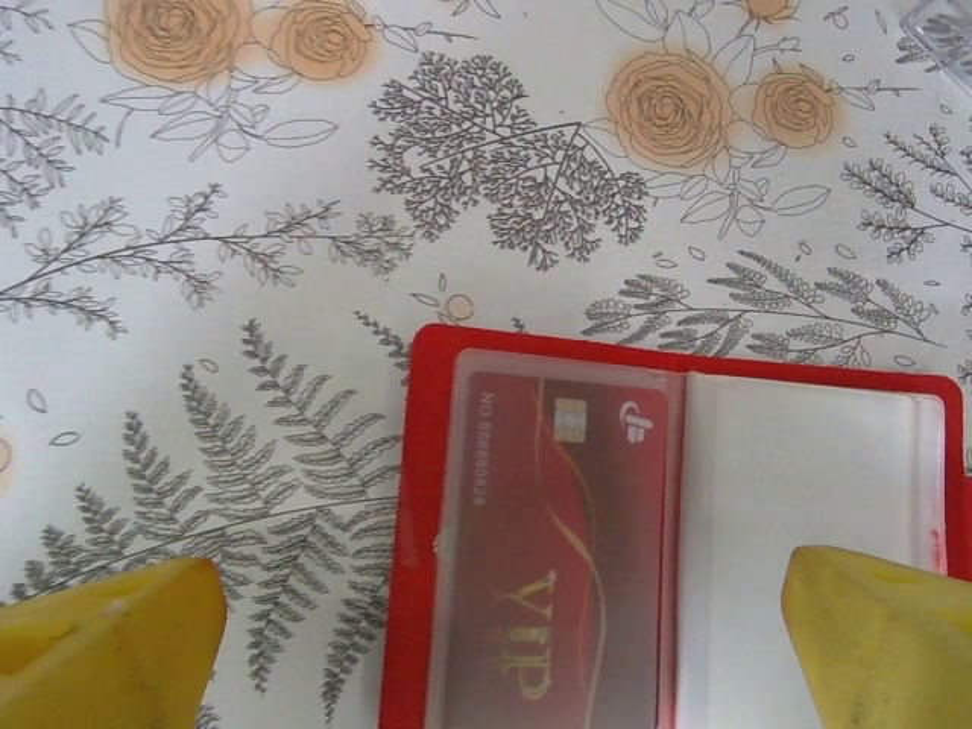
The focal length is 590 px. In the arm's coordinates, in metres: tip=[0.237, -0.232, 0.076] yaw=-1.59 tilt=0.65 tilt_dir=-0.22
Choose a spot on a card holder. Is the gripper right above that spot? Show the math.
Card holder: pixel (609, 501)
Spot straight below the gripper: (471, 546)
Offset right in the picture ≈ 0.035 m
Offset up in the picture ≈ 0.010 m
Picture right, in the arm's axes = (cos(yaw), sin(yaw)) = (cos(-1.59), sin(-1.59)) = (-0.019, -1.000)
Picture up, in the arm's axes = (-sin(yaw), cos(yaw)) = (1.000, -0.019)
Move = offset right * picture right + offset up * picture up = 0.035 * (-0.019, -1.000) + 0.010 * (1.000, -0.019) = (0.009, -0.035) m
Goal = tip + move = (0.237, -0.232) + (0.009, -0.035) = (0.246, -0.267) m
Distance to move = sqrt(0.009^2 + (-0.035)^2) = 0.036 m
Lined up (within 0.02 m)? 0.036 >= 0.02, so no
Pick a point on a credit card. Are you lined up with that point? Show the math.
Credit card: pixel (555, 608)
Spot straight below the gripper: (471, 546)
Offset right in the picture ≈ 0.020 m
Offset up in the picture ≈ -0.016 m
Picture right, in the arm's axes = (cos(yaw), sin(yaw)) = (cos(-1.59), sin(-1.59)) = (-0.019, -1.000)
Picture up, in the arm's axes = (-sin(yaw), cos(yaw)) = (1.000, -0.019)
Move = offset right * picture right + offset up * picture up = 0.020 * (-0.019, -1.000) + (-0.016) * (1.000, -0.019) = (-0.016, -0.020) m
Goal = tip + move = (0.237, -0.232) + (-0.016, -0.020) = (0.221, -0.252) m
Distance to move = sqrt((-0.016)^2 + (-0.020)^2) = 0.026 m
Lined up (within 0.02 m)? 0.026 >= 0.02, so no
